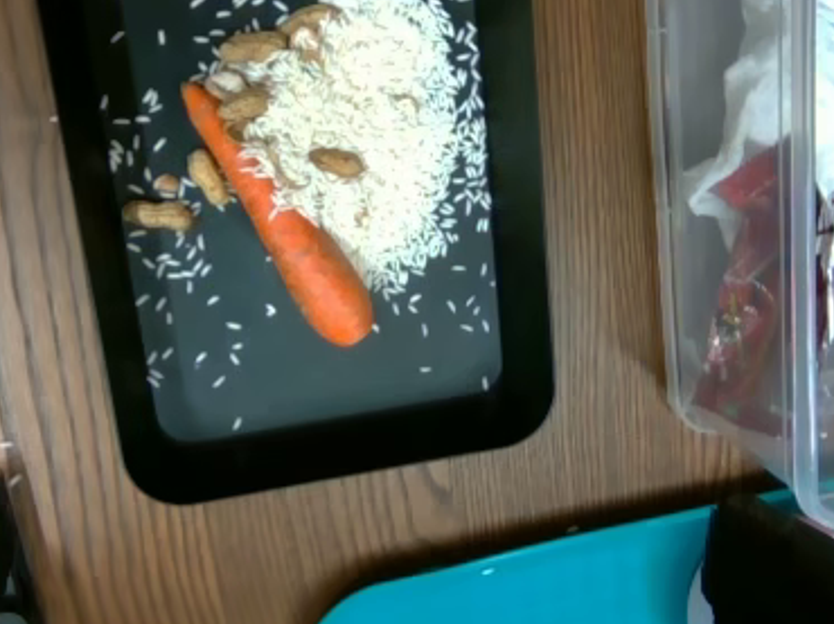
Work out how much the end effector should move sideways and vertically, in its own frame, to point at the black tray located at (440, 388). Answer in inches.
right by 1.5 / down by 5.4
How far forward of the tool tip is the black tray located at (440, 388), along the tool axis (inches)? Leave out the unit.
8.6
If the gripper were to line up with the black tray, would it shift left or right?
right
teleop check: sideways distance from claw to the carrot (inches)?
left by 0.6
